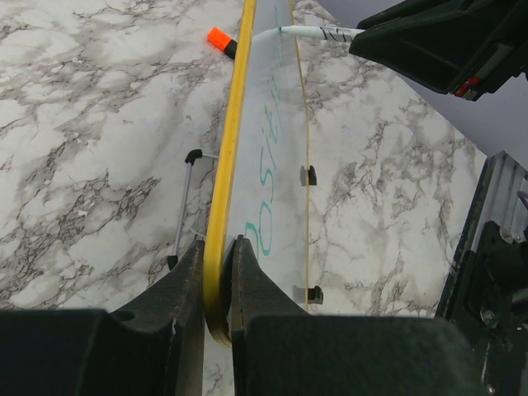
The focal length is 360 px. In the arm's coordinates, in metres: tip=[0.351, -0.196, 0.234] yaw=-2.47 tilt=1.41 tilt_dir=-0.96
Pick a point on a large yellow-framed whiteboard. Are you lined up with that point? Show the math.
Large yellow-framed whiteboard: pixel (259, 194)
Going straight down, the gripper lands at: (220, 247)
Error right in the image: about 0.027 m
Error up in the image: about 0.041 m
Image right, in the arm's axes = (cos(yaw), sin(yaw)) = (cos(-2.47), sin(-2.47)) = (-0.783, -0.622)
Image up, in the arm's axes = (-sin(yaw), cos(yaw)) = (0.622, -0.783)
Move = error right * image right + error up * image up = 0.027 * (-0.783, -0.622) + 0.041 * (0.622, -0.783) = (0.004, -0.049) m
New position = tip + move = (0.351, -0.196) + (0.004, -0.049) = (0.355, -0.245) m
Length of the move = sqrt(0.004^2 + (-0.049)^2) = 0.049 m
Lined up (within 0.02 m)? 0.049 >= 0.02, so no
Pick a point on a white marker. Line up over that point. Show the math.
White marker: pixel (342, 35)
Going straight down, the gripper lands at: (220, 247)
Error right in the image: about 0.098 m
Error up in the image: about 0.193 m
Image right, in the arm's axes = (cos(yaw), sin(yaw)) = (cos(-2.47), sin(-2.47)) = (-0.783, -0.622)
Image up, in the arm's axes = (-sin(yaw), cos(yaw)) = (0.622, -0.783)
Move = error right * image right + error up * image up = 0.098 * (-0.783, -0.622) + 0.193 * (0.622, -0.783) = (0.043, -0.212) m
New position = tip + move = (0.351, -0.196) + (0.043, -0.212) = (0.394, -0.408) m
Length of the move = sqrt(0.043^2 + (-0.212)^2) = 0.216 m
Lined up before moving (within 0.02 m)? 0.216 >= 0.02, so no
